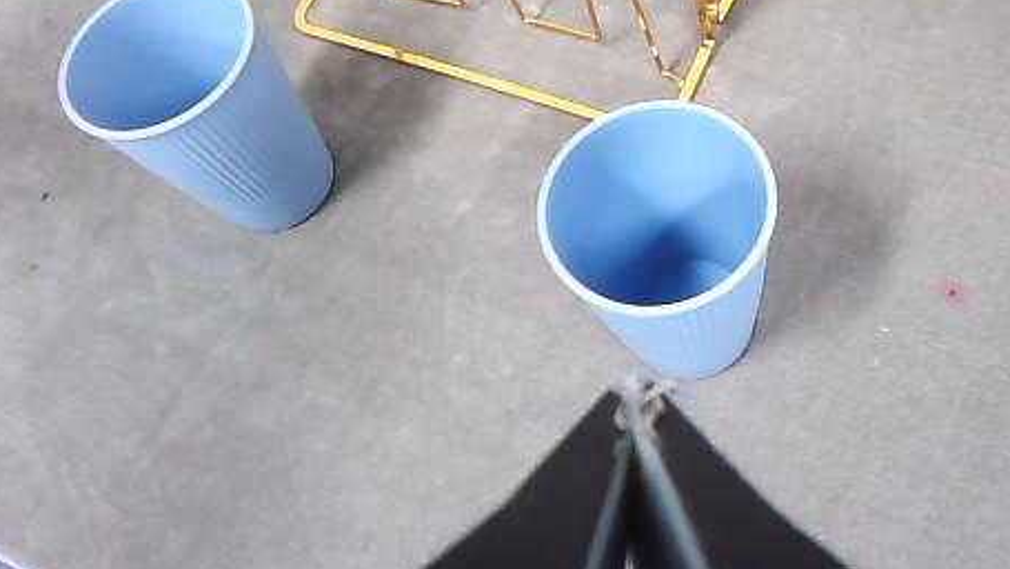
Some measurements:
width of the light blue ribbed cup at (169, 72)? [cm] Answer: ~7.5 cm.
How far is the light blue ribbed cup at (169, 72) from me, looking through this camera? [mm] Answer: ~460 mm.
